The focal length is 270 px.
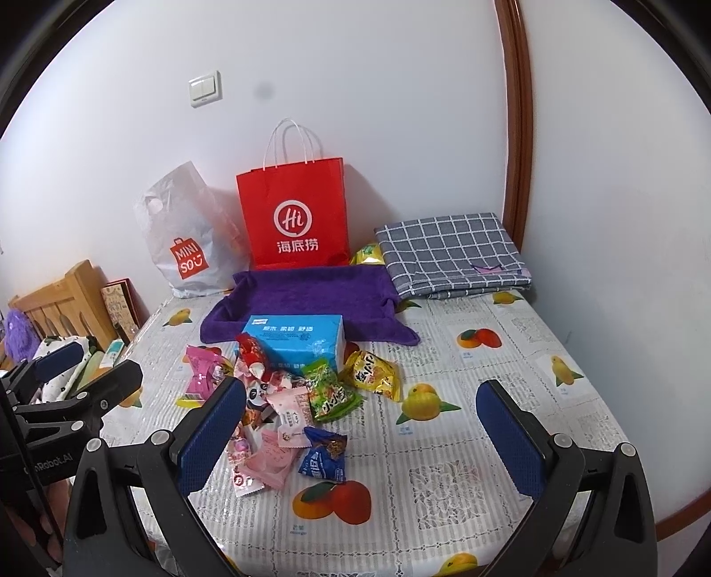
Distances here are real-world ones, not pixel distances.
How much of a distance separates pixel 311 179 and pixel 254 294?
0.930 ft

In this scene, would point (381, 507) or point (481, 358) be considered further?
point (481, 358)

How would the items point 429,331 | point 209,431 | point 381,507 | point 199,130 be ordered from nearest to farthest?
point 209,431
point 381,507
point 429,331
point 199,130

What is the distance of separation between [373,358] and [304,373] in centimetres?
10.0

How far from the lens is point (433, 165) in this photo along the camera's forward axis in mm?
616

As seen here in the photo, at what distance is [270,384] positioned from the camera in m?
0.335

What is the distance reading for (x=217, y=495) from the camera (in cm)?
22.4

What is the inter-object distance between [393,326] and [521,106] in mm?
652

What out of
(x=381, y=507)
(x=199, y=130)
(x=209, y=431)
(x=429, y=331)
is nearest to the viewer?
(x=209, y=431)

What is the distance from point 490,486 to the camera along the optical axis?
0.745 feet

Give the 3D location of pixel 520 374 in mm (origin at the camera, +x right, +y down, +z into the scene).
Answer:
(242, 111, 359)

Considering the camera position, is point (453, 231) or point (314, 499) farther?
point (453, 231)

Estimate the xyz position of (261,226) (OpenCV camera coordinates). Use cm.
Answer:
(-22.3, -16.8, 56.5)

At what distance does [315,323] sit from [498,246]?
1.658 feet

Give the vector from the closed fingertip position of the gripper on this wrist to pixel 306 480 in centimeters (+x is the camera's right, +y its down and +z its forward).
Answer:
(-6.3, 16.3, 12.5)

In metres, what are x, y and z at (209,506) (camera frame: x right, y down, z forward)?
(-0.174, 0.233, 0.209)

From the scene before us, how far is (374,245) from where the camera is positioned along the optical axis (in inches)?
26.04

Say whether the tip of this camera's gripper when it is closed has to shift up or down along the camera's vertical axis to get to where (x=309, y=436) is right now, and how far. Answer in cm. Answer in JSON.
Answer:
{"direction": "down", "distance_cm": 11.7}

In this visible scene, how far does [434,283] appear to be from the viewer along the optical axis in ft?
1.770

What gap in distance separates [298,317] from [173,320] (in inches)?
13.88

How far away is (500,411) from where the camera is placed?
86 millimetres

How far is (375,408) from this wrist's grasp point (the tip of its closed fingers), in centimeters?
23.8

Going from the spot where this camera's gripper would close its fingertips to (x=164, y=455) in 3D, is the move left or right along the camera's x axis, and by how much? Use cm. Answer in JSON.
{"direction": "left", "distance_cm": 5.8}

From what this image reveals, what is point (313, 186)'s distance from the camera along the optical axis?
1.717ft

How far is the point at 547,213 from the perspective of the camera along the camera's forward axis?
547 mm

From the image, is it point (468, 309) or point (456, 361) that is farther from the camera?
point (468, 309)

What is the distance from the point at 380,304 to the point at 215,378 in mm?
324
